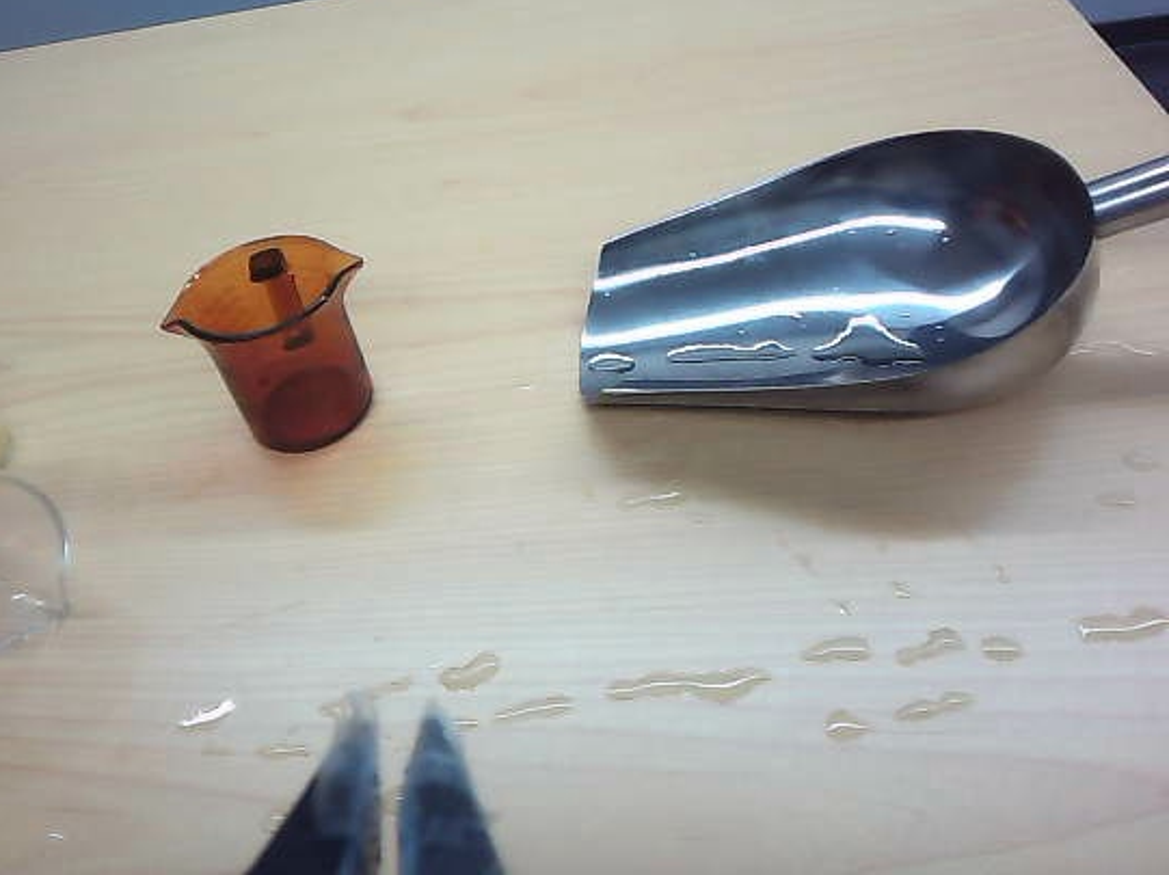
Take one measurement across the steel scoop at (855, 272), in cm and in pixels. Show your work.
Physical size ≈ 16.5 cm
Edges: (595, 272), (1098, 272)
Size in the image = 1098 - 595 = 503 px
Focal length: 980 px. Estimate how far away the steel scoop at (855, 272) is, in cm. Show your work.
Distance = focal length · physical size / size in the image = 980 · 16.5 / 503 = 32.1 cm
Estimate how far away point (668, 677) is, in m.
0.273
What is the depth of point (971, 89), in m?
0.463
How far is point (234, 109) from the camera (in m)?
0.600
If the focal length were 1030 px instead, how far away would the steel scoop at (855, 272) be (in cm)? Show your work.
Distance = focal length · physical size / size in the image = 1030 · 16.5 / 503 = 33.8 cm
